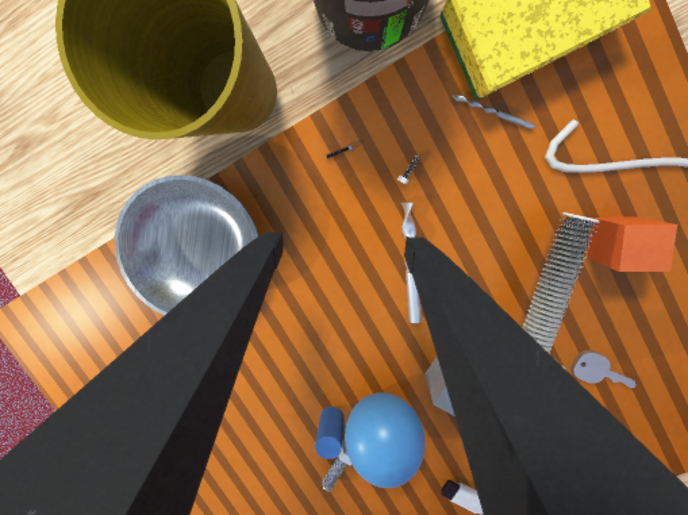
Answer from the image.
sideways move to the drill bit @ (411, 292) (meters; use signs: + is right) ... +0.048
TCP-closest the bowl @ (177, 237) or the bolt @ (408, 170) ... bolt
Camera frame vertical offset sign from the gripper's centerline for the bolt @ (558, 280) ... down
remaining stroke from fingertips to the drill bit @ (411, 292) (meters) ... 0.051
